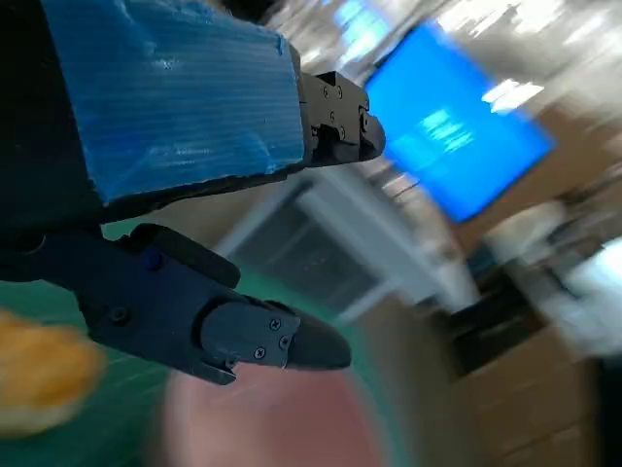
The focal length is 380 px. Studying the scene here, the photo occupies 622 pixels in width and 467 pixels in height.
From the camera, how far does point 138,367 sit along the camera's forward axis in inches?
12.86

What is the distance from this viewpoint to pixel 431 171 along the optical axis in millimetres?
1288

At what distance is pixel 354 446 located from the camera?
324 millimetres

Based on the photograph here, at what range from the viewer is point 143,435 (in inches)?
11.40

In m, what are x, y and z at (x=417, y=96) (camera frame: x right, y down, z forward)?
(0.356, -0.460, 1.256)

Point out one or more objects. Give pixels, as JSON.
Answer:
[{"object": "roll", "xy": [39, 374]}]

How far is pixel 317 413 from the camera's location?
1.111 ft

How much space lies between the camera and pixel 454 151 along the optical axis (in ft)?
4.17

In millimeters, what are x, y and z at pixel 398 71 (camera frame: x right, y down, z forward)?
(294, -542, 1251)

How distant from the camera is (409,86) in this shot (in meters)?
1.25

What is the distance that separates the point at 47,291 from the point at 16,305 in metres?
0.03

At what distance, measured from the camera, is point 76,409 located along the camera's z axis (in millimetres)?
266
